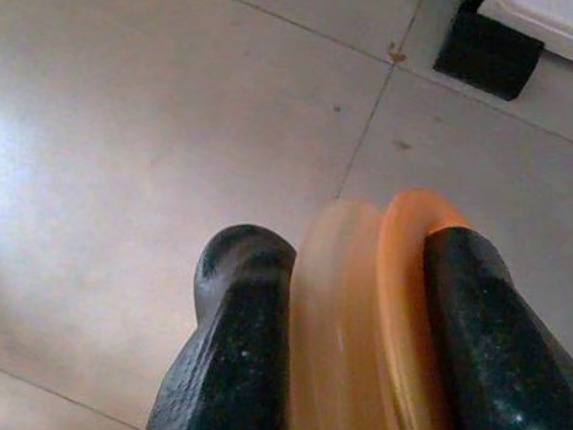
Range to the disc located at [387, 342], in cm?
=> 6.8 centimeters.
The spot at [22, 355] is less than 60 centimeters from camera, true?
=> No.
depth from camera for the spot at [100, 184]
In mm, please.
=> 709 millimeters.
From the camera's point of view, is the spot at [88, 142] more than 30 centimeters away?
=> Yes.
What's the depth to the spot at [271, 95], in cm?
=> 68.2 centimeters.
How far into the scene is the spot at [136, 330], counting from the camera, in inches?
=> 28.0 inches.
